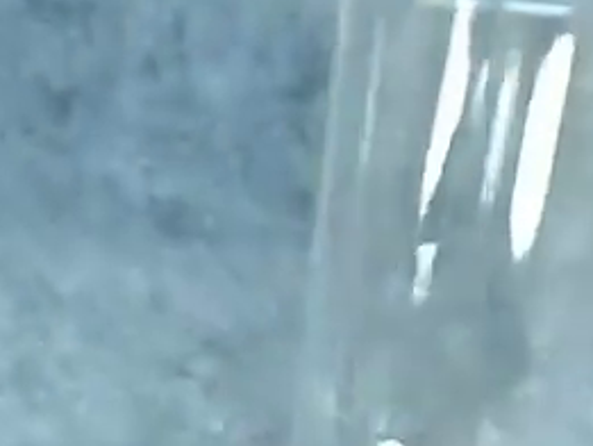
Tell me if the bottle at (435,315) is beyond 40 centimetres from the camera.
No.
Measure the surface at (550,215) to the bottle at (435,315), straight line.
~2.5 centimetres.
Tell me the distance from the viewpoint to the surface at (437,89).
~15.1 centimetres.
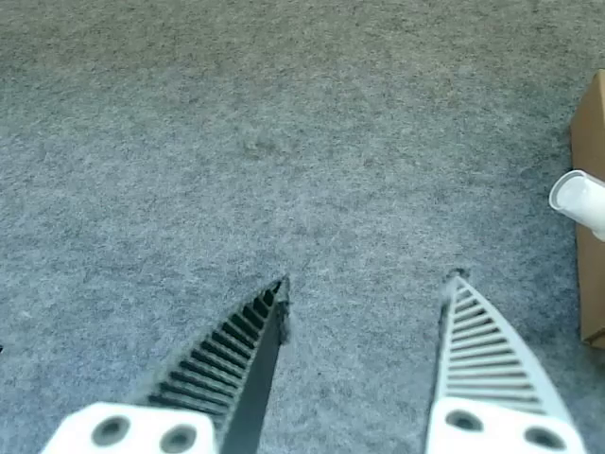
Tell me if the carpet at (237,142) is beyond 12 centimetres from the camera.
Yes.
Measure the carpet at (237,142) to the surface at (395,211), straight line.
~11.5 centimetres.
Tell me the distance from the viewpoint to the surface at (310,172).
~26.8 centimetres.
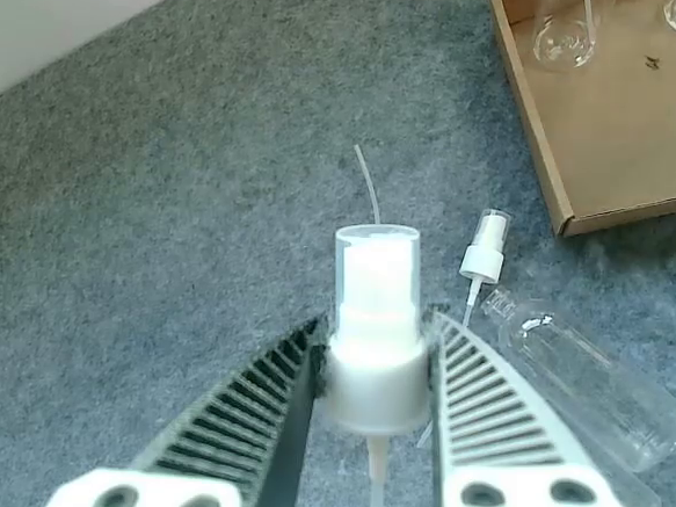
Tell me if the box at (537,124) is beyond 40 centimetres from the camera.
No.
Measure the surface at (97,349) to the box at (537,124), straight line.
~33.3 centimetres.
Tell me the distance from the viewpoint to the surface at (674,240).
~29.0 centimetres.
